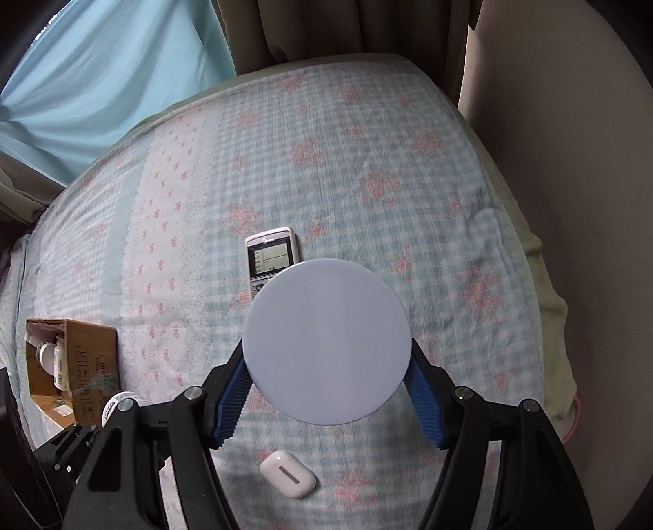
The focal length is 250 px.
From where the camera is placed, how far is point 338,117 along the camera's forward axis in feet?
1.031

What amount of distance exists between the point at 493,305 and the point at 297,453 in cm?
25.8

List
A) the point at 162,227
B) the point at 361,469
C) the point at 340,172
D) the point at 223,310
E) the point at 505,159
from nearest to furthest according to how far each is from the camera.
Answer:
the point at 361,469
the point at 223,310
the point at 340,172
the point at 162,227
the point at 505,159

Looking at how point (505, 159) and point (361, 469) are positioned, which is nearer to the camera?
point (361, 469)

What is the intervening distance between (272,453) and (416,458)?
14.9cm

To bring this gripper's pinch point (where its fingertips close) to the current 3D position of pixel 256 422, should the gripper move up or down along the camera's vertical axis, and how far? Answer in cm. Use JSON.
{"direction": "down", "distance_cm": 11.8}

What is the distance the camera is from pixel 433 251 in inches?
9.64

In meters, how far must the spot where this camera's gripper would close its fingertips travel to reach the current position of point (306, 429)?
0.151

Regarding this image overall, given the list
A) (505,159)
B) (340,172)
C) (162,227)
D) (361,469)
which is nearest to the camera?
(361,469)

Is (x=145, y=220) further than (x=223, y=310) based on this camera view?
Yes

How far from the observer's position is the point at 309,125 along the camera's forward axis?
318 millimetres

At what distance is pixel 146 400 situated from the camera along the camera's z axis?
0.831 feet

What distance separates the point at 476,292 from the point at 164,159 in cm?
53.5

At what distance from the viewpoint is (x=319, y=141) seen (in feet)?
1.001

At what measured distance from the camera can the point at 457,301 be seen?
22.8 centimetres

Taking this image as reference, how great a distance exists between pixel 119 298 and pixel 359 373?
0.398 meters

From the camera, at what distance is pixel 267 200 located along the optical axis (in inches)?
11.44

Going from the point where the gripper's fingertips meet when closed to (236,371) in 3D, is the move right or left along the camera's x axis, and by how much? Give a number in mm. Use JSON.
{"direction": "left", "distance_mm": 36}

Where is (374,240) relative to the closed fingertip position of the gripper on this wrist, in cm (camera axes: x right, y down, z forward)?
(5.0, -7.7, 12.9)

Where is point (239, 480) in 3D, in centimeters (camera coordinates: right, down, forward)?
(-10.2, 23.9, 20.9)

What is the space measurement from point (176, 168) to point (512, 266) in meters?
0.513

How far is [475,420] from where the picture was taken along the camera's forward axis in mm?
57

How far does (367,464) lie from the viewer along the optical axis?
20.0 centimetres

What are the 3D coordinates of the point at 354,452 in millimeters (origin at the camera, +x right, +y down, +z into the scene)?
(28, 176, 207)

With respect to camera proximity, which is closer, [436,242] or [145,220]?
[436,242]

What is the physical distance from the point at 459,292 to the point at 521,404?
17.9cm

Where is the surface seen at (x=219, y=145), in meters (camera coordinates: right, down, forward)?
(-0.173, -0.216, 0.338)
